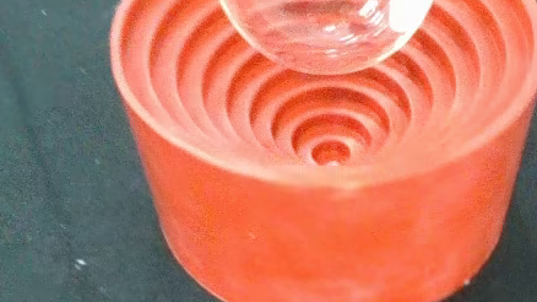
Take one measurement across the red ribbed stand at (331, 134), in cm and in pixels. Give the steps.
Physical size: about 8.1 cm
Edges: (139, 152), (531, 117)
Apparent size = sqrt((531 - 139)^2 + (152 - 117)^2) = 394 px
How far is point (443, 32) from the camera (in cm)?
18.3
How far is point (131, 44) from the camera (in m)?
0.162
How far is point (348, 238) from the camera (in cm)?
14.8
